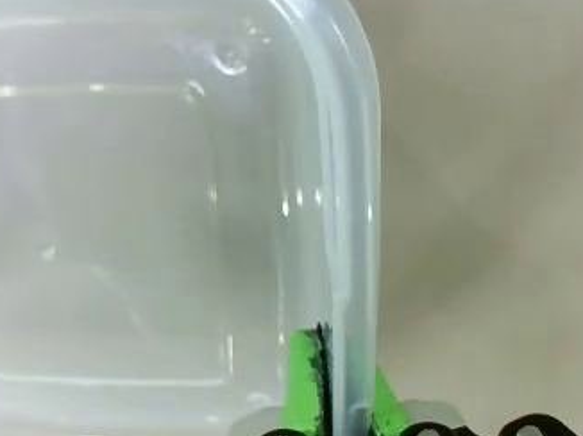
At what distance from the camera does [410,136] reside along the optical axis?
0.661 ft

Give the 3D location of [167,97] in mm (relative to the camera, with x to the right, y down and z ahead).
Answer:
(-34, -33, 174)

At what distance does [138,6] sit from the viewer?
0.538 feet

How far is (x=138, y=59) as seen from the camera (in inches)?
6.71

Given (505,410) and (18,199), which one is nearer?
(18,199)

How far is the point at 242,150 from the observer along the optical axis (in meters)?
0.179

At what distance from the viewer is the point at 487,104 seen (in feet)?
0.638

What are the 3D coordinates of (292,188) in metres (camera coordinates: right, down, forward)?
(0.000, -0.008, 0.181)

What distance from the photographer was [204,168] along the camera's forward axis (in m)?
0.183

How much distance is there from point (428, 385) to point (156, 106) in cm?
14.2

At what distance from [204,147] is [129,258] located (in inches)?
1.77

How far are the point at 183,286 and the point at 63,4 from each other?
0.303 ft

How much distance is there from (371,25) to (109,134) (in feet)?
0.275

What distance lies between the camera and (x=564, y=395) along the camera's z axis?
0.759 ft

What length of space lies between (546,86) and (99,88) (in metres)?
0.135

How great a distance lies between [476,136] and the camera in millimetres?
199

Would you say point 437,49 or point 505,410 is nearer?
point 437,49

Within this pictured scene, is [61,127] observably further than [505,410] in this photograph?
No

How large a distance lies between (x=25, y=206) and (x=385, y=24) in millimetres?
125

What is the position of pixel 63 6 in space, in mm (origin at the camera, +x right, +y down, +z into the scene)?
(-64, -59, 167)

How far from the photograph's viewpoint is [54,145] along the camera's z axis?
0.184m
